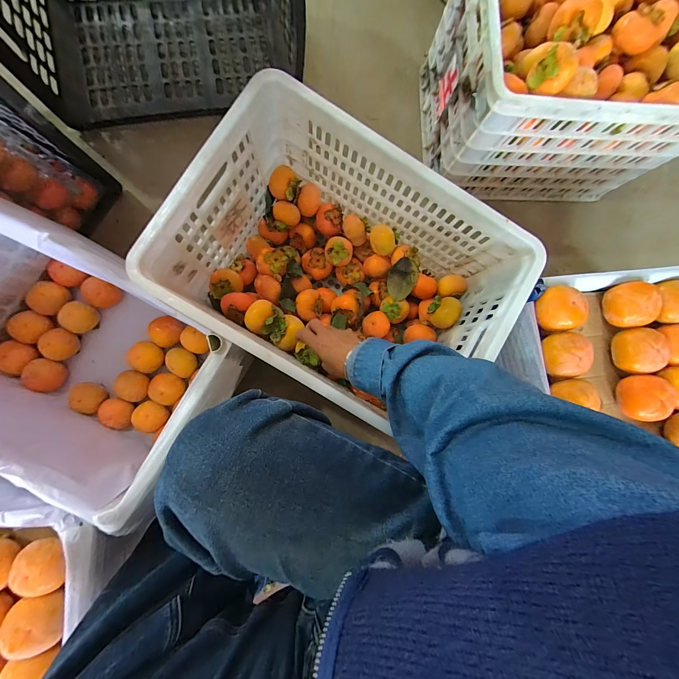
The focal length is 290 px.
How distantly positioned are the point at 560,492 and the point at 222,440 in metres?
0.229

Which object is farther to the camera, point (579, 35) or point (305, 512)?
point (579, 35)

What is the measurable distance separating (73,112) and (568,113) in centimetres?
92.2

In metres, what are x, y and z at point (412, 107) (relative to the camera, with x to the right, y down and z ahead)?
(0.169, -0.542, 0.685)

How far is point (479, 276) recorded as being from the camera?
1.800ft

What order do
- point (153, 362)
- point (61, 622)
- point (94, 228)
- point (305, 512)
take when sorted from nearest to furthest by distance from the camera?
point (305, 512) < point (61, 622) < point (153, 362) < point (94, 228)

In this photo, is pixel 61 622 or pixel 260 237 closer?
pixel 61 622

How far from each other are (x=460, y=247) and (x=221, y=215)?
0.403m

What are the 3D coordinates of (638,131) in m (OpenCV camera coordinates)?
(0.507, -0.352, 0.497)

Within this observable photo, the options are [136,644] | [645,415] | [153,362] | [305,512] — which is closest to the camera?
[305,512]

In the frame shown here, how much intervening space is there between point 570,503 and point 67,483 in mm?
528

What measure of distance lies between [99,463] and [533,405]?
0.562 metres

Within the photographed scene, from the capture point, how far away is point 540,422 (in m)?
0.233

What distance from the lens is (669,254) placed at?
2.398ft

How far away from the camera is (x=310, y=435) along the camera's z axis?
0.282 meters

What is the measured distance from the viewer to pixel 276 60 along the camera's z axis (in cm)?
65.1

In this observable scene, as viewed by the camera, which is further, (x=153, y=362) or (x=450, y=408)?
(x=153, y=362)

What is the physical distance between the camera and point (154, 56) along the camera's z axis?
24.79 inches

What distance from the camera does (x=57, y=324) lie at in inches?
21.67

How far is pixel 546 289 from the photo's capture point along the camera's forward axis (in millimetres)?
425

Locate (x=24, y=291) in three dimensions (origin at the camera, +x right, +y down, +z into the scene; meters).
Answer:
(-0.557, -0.085, 0.519)

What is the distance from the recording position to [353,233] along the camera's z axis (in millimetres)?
579

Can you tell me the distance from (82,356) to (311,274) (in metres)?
0.471
